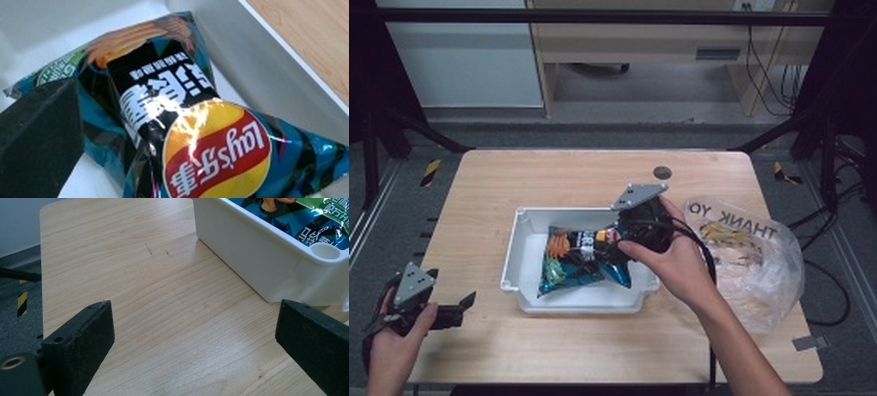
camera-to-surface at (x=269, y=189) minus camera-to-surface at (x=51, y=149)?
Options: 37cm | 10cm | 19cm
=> 10cm
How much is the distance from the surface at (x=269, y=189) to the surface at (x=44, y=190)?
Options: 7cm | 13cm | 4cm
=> 13cm
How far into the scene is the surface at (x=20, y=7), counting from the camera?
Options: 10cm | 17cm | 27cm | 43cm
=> 27cm
